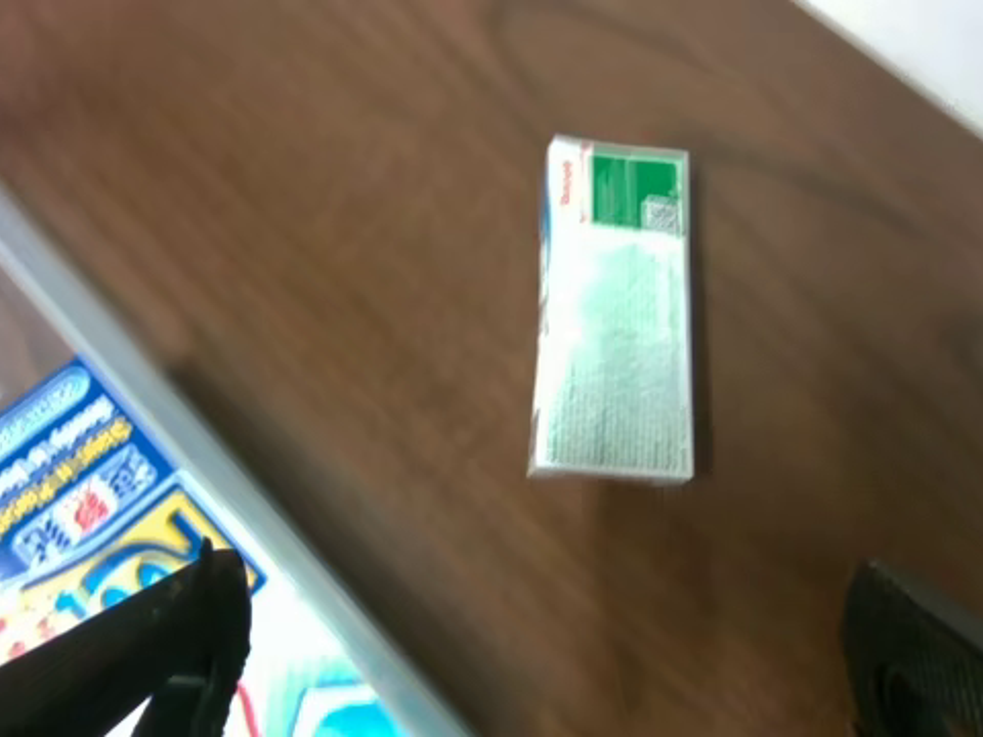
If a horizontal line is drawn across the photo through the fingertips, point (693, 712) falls below it.
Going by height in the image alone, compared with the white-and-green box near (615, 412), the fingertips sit lower.
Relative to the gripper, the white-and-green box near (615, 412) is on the right.
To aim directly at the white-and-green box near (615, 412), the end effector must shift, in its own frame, down.
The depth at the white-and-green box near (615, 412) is 214 mm.
